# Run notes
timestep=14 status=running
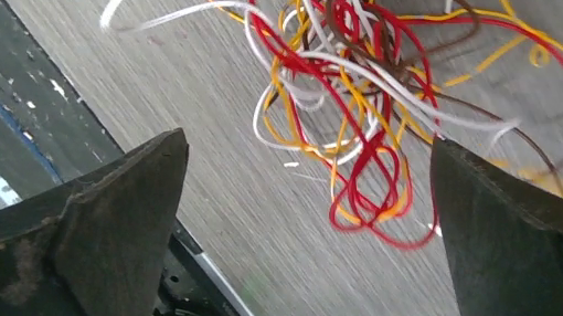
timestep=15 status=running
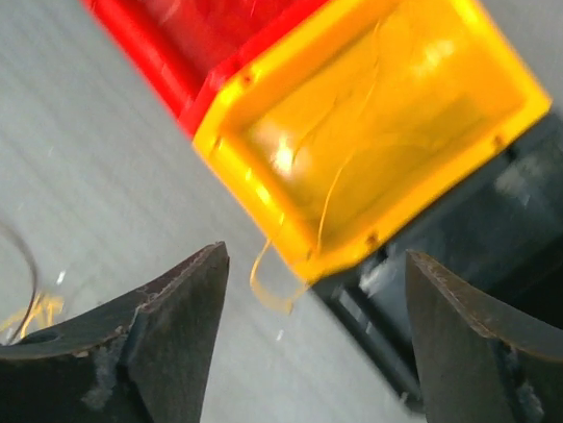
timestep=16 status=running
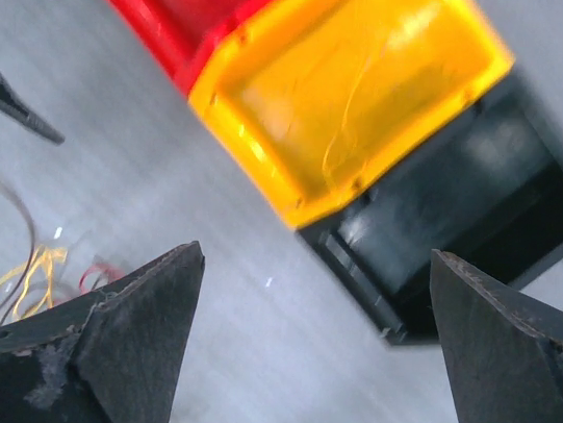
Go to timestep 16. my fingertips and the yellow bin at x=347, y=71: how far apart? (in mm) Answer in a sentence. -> From the end effector fingertips to the yellow bin at x=347, y=71 it is 234 millimeters.
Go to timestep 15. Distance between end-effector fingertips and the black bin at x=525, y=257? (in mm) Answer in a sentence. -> From the fingertips, the distance to the black bin at x=525, y=257 comes to 236 millimeters.
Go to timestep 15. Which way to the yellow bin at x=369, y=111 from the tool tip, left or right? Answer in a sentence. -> Relative to the gripper, the yellow bin at x=369, y=111 is on the right.
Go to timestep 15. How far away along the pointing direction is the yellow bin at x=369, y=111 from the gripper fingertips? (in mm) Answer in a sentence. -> Along where the gripper points, the separation between its tips and the yellow bin at x=369, y=111 is 175 millimeters.
